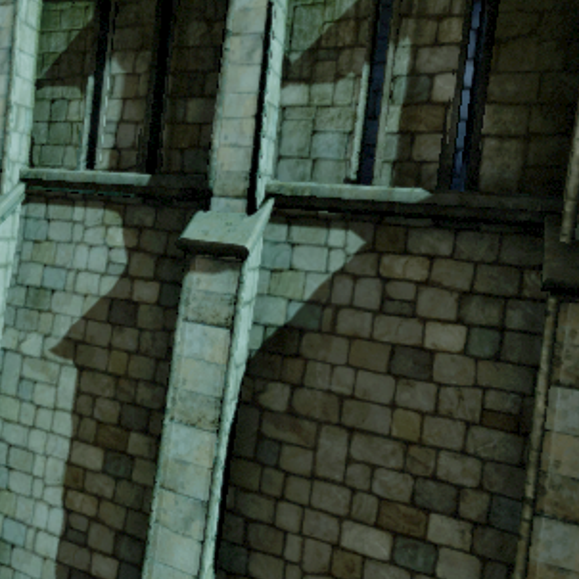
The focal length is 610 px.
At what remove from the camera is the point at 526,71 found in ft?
21.5

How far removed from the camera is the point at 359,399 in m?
6.88

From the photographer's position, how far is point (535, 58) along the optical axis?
654cm

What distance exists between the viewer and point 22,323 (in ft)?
26.7

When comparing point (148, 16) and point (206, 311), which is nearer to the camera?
point (206, 311)

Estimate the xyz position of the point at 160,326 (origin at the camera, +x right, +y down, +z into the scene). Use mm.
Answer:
(-1667, 464, 7555)

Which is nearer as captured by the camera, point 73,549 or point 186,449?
point 186,449

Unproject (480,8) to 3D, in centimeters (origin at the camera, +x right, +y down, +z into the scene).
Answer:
(284, -438, 1004)

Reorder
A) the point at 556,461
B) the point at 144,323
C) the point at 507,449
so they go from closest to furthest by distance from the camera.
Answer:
the point at 556,461 → the point at 507,449 → the point at 144,323

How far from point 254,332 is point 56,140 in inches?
156

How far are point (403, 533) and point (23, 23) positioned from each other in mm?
7915

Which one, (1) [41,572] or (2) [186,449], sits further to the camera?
(1) [41,572]

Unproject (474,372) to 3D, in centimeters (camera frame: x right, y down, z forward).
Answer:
(176, 82, 660)

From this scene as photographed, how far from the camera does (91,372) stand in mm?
7777

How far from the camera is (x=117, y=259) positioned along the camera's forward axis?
25.5ft

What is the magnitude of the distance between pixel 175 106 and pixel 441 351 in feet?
14.1

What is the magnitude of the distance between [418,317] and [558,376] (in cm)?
139

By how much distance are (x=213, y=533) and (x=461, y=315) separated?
11.7ft

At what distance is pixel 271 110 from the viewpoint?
23.1 ft

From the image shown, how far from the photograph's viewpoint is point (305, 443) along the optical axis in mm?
6989

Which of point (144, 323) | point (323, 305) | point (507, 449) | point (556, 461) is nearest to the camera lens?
point (556, 461)

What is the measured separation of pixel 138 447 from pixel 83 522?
1288mm

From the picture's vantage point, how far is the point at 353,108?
702cm
